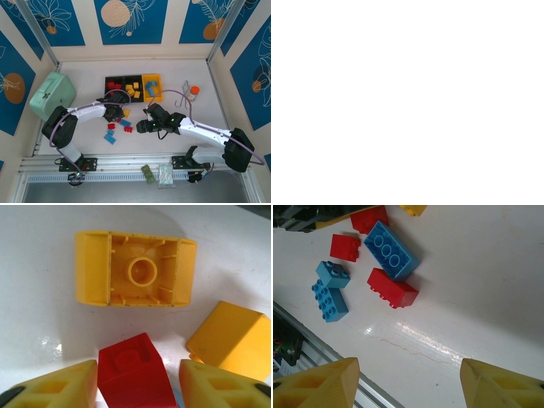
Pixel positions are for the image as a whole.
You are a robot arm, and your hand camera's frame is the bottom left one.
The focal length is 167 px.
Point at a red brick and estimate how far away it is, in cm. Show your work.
Position in the image: (133, 374)
Edges: (100, 390), (165, 368)
Size in the image = √((165 − 100)² + (390 − 368)²) = 69 px
Physical size ≈ 3.1 cm
Depth = focal length × physical size ÷ size in the image = 167 × 3.1 ÷ 69 = 7.5 cm
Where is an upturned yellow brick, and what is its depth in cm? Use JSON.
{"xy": [135, 268], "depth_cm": 8.5}
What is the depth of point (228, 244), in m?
0.102
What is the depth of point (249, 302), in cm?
11.5
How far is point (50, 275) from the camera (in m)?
0.088
